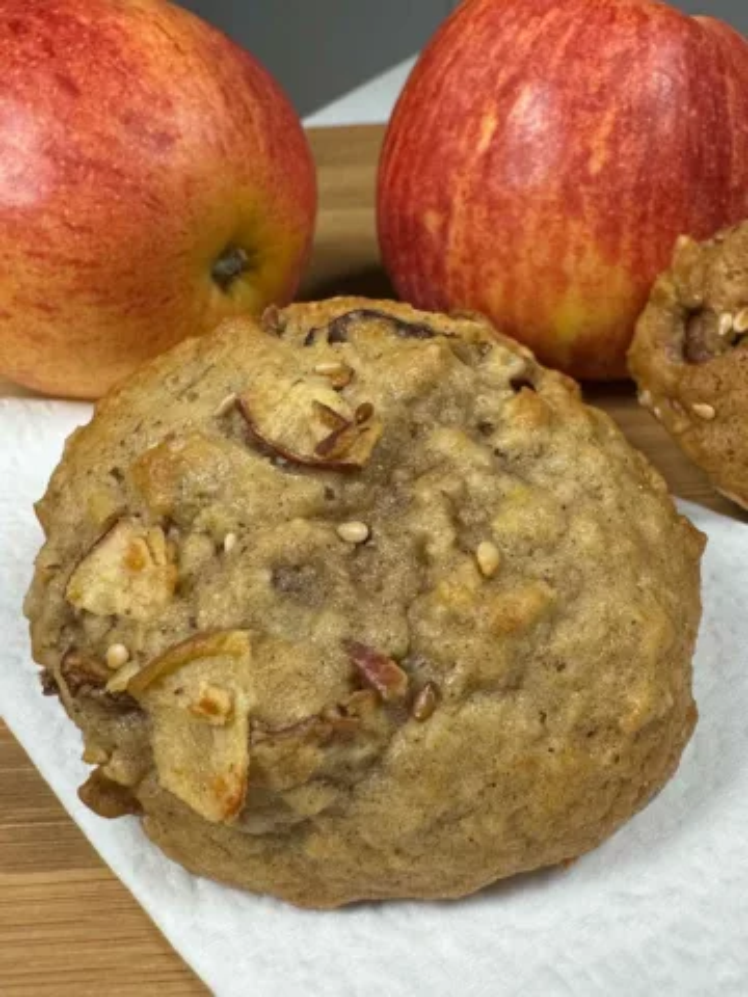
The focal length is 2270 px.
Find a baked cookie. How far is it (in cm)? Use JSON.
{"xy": [364, 605], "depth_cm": 27.1}
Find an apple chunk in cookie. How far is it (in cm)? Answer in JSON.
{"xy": [200, 719], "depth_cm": 26.4}
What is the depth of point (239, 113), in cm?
37.3
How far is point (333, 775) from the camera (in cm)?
26.7
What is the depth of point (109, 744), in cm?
27.7
